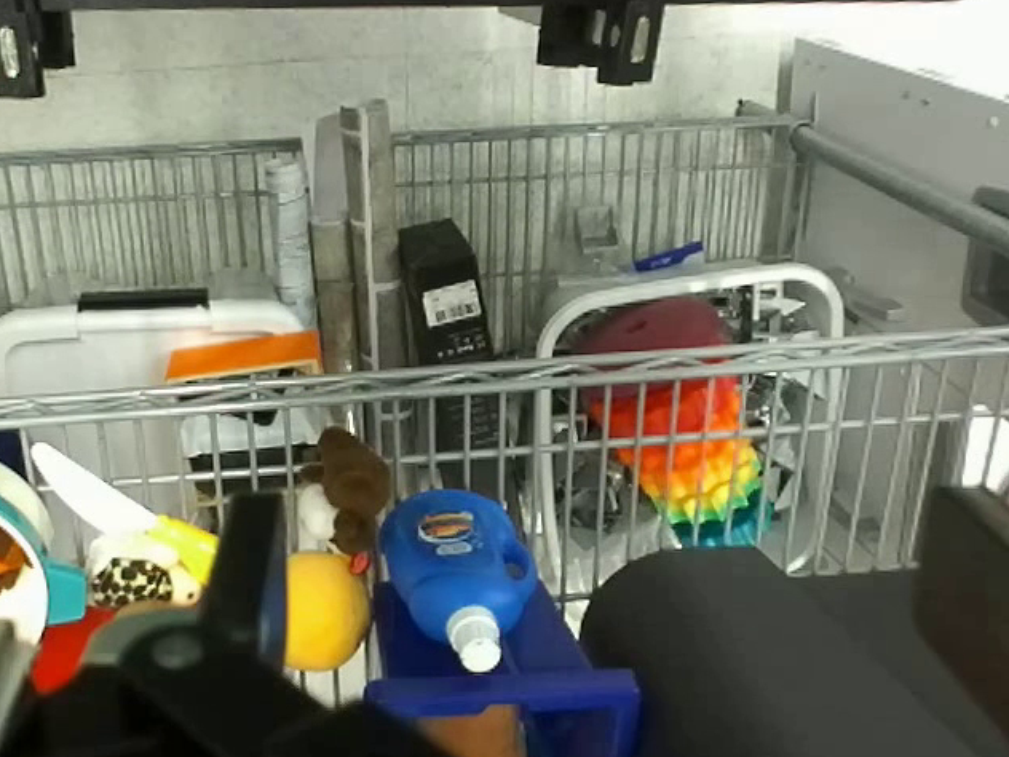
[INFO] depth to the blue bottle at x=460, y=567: 59.6 centimeters
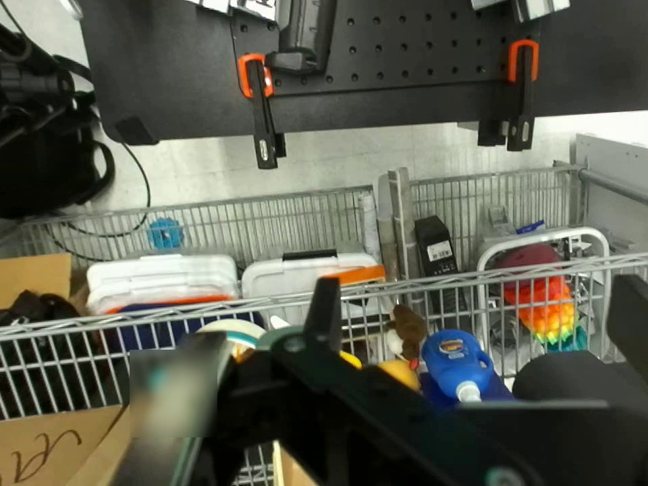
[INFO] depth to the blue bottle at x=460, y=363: 57.3 centimeters
